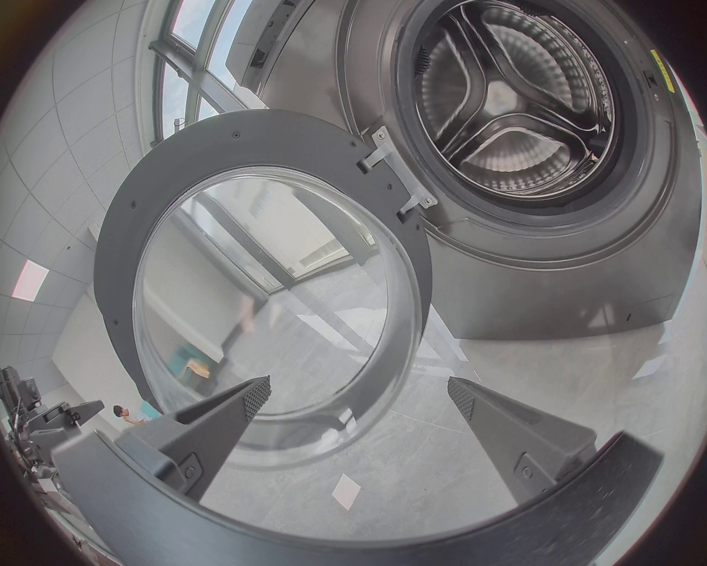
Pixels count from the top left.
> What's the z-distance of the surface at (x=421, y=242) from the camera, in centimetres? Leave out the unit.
24.9
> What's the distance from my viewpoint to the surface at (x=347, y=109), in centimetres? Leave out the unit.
19.9
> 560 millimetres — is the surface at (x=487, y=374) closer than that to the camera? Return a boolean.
true
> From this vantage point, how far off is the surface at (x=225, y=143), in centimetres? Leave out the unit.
15.7
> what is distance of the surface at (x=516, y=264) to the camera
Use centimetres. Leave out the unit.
24.3
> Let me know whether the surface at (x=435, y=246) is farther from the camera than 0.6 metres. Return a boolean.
false
